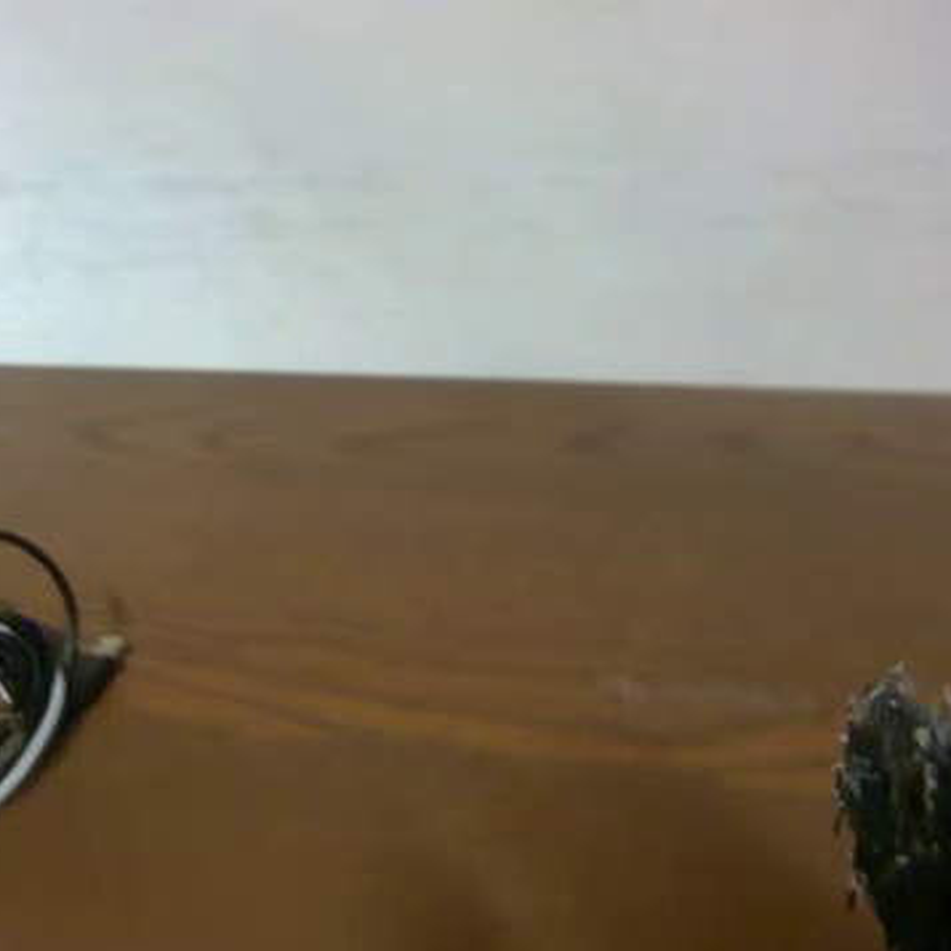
How long is a straight line from the fingertips to the wooden side board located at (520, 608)? Roughly is fine. Reply in plain English. The distance separating the wooden side board from the fingertips is 12 inches.
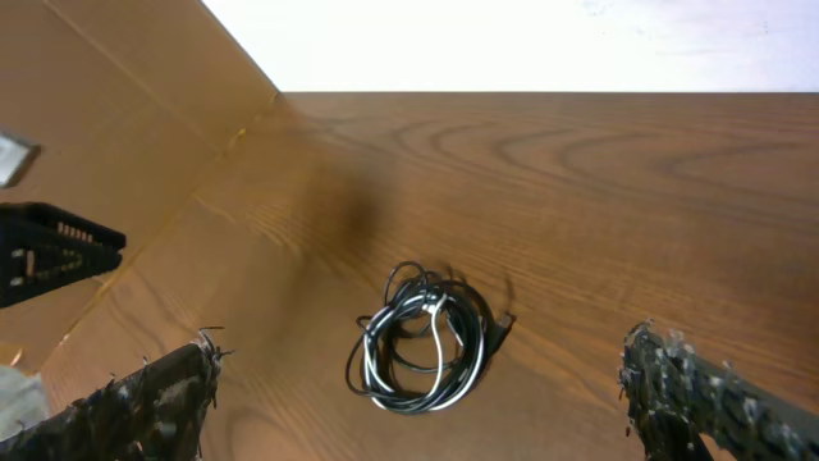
How long is a straight line from the fingertips to the wooden side board located at (627, 200)? Roughly is fine. Reply in plain English. The distance separating the wooden side board located at (627, 200) from the fingertips is 15 inches.
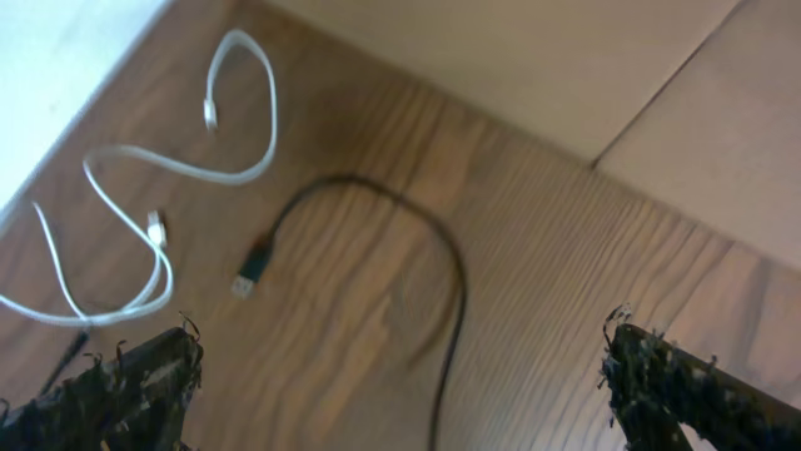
How long is a straight line from the fingertips to the wooden side board located at (323, 348)? Roughly is fine. Reply in plain English. The distance separating the wooden side board located at (323, 348) from the fingertips is 9 inches.
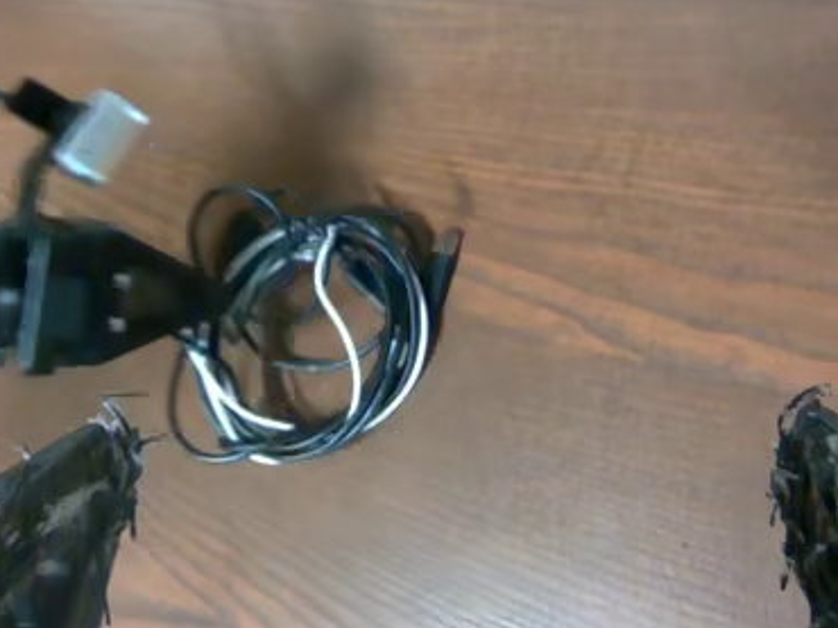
How long is a straight line from the fingertips to the wooden side board located at (748, 62)? Roughly is fine. Reply in plain English. The distance separating the wooden side board located at (748, 62) from the fingertips is 13 inches.
